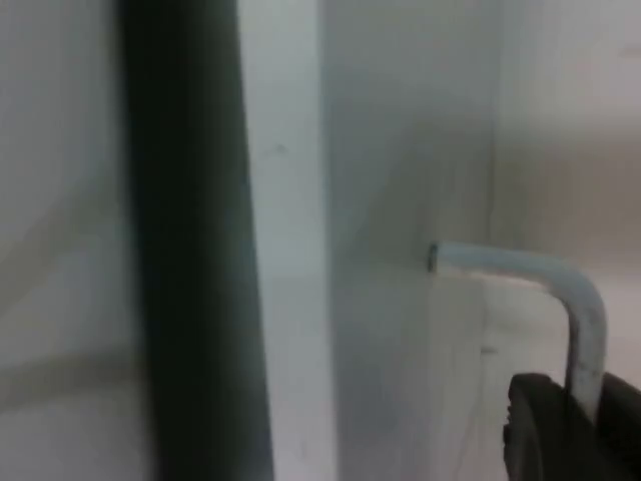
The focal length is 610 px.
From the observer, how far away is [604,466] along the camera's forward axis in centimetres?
8.5

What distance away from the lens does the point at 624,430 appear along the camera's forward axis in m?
0.103

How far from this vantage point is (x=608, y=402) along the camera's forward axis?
10.6 centimetres
